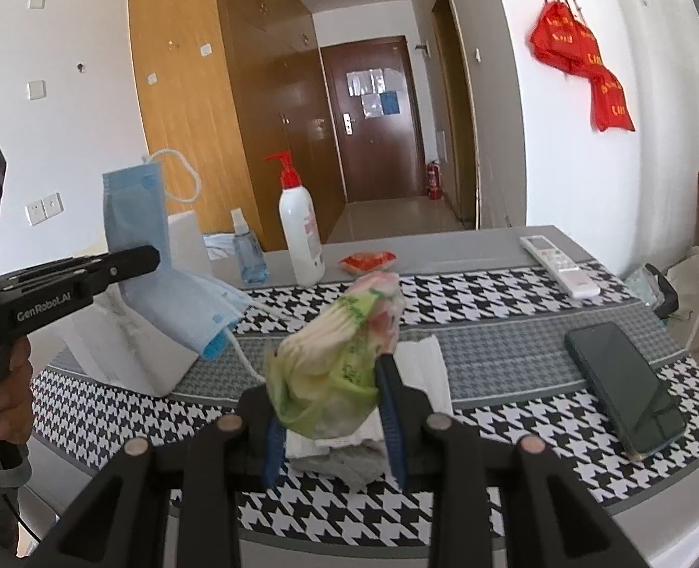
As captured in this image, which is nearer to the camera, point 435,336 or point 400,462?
point 400,462

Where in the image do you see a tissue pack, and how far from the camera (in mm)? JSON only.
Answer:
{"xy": [333, 368], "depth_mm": 92}

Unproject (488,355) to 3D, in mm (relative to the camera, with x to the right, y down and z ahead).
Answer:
(139, 71, 292)

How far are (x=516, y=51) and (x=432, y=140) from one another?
8.886 feet

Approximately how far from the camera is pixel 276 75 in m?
1.790

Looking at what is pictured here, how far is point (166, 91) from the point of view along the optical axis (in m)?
1.239

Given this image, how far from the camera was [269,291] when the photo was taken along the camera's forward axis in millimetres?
494

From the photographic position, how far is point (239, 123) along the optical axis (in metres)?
1.333

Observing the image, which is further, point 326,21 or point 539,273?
point 326,21

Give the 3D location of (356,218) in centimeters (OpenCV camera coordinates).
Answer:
(7.9, -68.3, 331.7)

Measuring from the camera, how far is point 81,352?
0.294 meters

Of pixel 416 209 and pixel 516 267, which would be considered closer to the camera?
pixel 516 267

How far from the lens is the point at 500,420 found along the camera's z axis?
0.222m

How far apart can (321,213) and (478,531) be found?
2803 millimetres

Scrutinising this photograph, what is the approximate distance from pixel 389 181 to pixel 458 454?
3.993 metres

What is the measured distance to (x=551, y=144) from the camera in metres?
1.083

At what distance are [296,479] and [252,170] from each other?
1514mm

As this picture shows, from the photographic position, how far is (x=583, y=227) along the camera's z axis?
4.030ft
